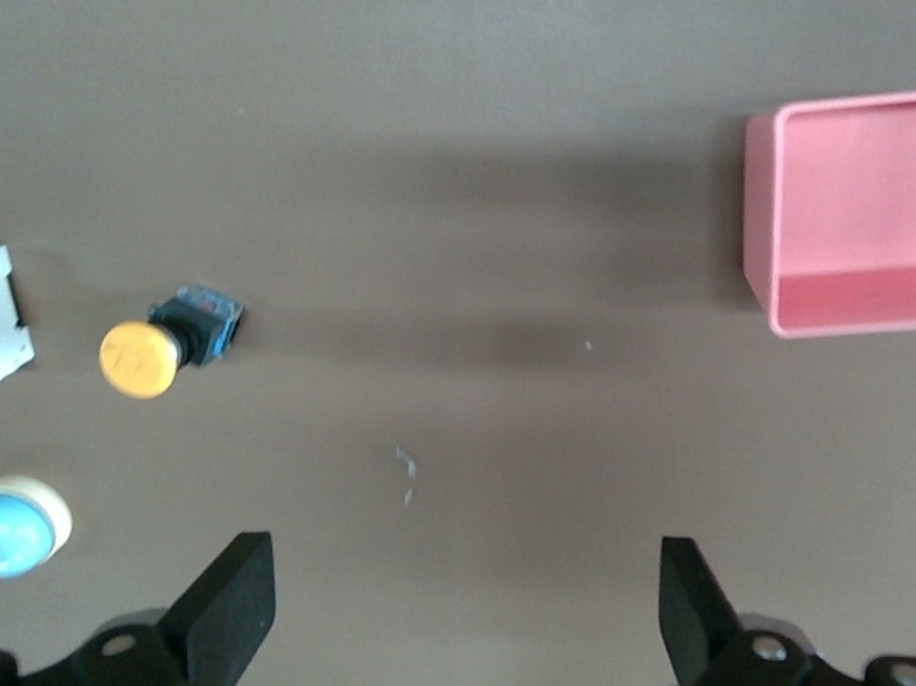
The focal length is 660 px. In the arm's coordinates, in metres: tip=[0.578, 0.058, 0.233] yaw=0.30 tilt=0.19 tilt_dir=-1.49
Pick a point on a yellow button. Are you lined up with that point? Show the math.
Yellow button: at (140, 353)
Going straight down, the gripper lands at: (511, 294)
Error right in the image ≈ -0.181 m
Error up in the image ≈ -0.008 m
Image right, in the arm's axes = (cos(yaw), sin(yaw)) = (cos(0.30), sin(0.30)) = (0.955, 0.296)
Image up, in the arm's axes = (-sin(yaw), cos(yaw)) = (-0.296, 0.955)
Move = error right · image right + error up · image up = -0.181 · (0.955, 0.296) + (-0.008) · (-0.296, 0.955) = (-0.170, -0.061) m
Goal = tip + move = (0.578, 0.058) + (-0.170, -0.061) = (0.408, -0.003) m
Distance to move = √((-0.170)² + (-0.061)²) = 0.181 m
Lined up (within 0.02 m)? 0.181 ≥ 0.02, so no
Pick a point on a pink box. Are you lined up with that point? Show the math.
Pink box: at (899, 210)
Going straight down, the gripper lands at: (511, 294)
Error right in the image ≈ 0.217 m
Error up in the image ≈ 0.050 m
Image right, in the arm's axes = (cos(yaw), sin(yaw)) = (cos(0.30), sin(0.30)) = (0.955, 0.296)
Image up, in the arm's axes = (-sin(yaw), cos(yaw)) = (-0.296, 0.955)
Move = error right · image right + error up · image up = 0.217 · (0.955, 0.296) + 0.050 · (-0.296, 0.955) = (0.192, 0.112) m
Goal = tip + move = (0.578, 0.058) + (0.192, 0.112) = (0.770, 0.170) m
Distance to move = √(0.192² + 0.112²) = 0.222 m
Lined up (within 0.02 m)? 0.222 ≥ 0.02, so no
